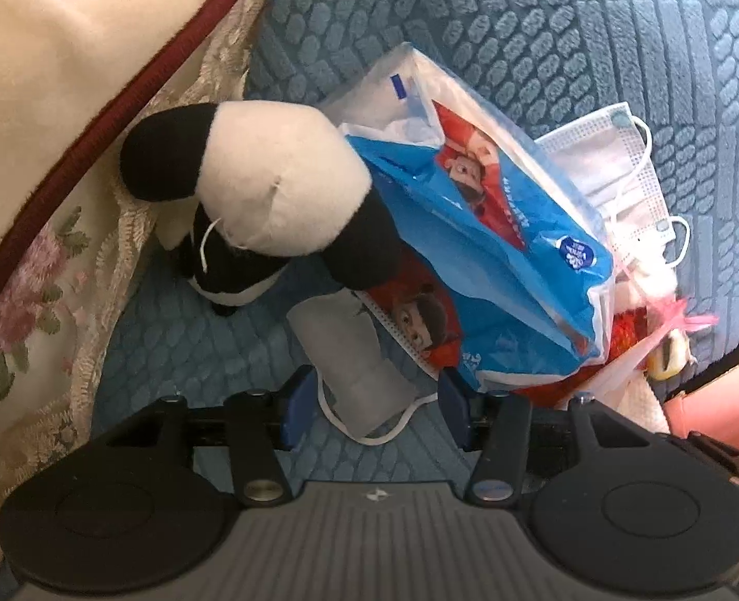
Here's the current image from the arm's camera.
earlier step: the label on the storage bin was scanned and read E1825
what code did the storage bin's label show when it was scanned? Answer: E1825
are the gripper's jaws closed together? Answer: no, they're apart
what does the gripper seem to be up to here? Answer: tidying up the sofa
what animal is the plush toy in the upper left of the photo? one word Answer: panda
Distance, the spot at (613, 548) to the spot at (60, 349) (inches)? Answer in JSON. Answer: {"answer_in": 6.1}
